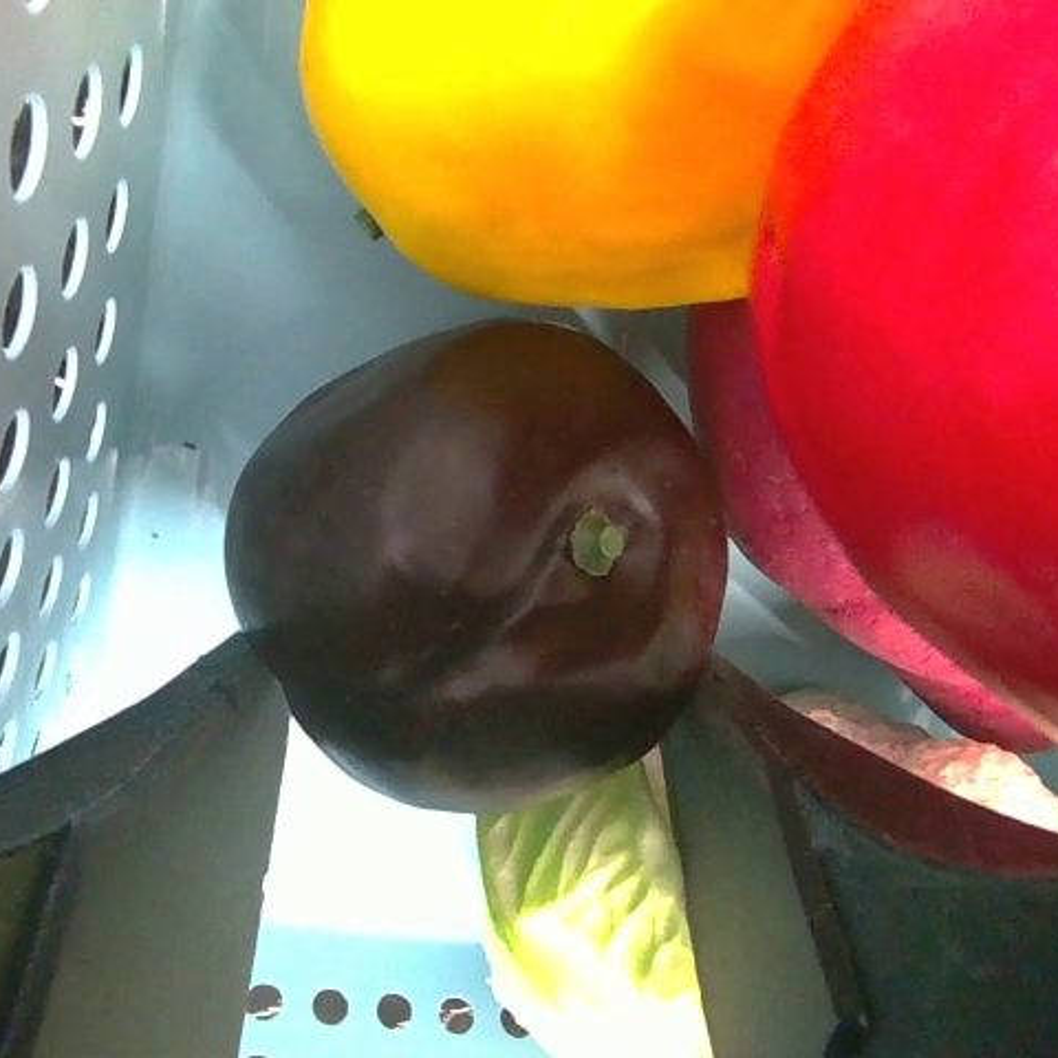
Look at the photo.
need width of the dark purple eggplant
around 2.3 inches
